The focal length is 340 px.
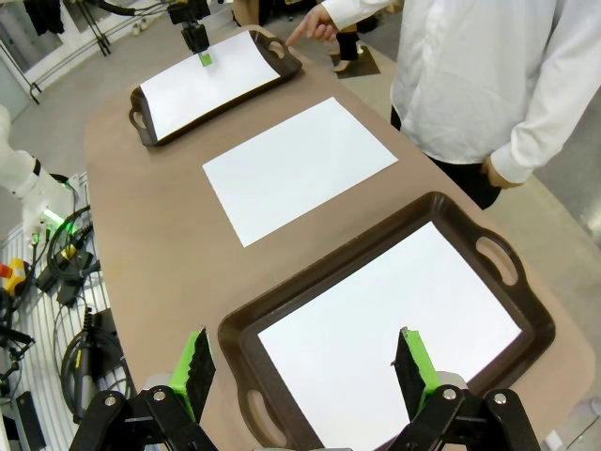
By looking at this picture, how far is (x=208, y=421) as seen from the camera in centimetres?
39.9

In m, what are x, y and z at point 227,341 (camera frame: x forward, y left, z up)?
(0.430, 0.100, -0.144)

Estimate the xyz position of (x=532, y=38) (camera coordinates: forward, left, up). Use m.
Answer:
(0.392, -0.374, 0.316)

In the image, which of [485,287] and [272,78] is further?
[272,78]

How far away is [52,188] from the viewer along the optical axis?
2.424 feet

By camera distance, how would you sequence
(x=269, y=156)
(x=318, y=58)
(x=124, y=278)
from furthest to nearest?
(x=318, y=58) > (x=269, y=156) > (x=124, y=278)

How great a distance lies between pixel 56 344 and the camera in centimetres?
63.8

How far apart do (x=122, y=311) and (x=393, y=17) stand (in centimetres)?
290.5

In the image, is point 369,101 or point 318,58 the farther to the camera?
point 318,58

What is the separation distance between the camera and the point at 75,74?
3.016 m

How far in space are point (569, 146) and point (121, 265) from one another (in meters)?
2.202

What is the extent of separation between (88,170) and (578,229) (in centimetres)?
196.3

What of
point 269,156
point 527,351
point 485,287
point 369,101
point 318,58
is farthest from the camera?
point 318,58

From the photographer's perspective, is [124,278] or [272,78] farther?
[272,78]

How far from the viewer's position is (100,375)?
0.585m

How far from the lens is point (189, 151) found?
0.648 metres

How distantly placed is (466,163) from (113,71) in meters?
3.420

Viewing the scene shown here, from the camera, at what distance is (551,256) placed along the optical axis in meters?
1.240

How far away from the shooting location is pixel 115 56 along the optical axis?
2.952 m

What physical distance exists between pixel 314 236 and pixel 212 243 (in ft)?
0.539

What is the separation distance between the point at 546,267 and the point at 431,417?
1.553 m

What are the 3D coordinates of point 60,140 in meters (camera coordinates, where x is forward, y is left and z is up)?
(2.361, 2.128, 0.815)

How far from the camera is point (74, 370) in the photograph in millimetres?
590
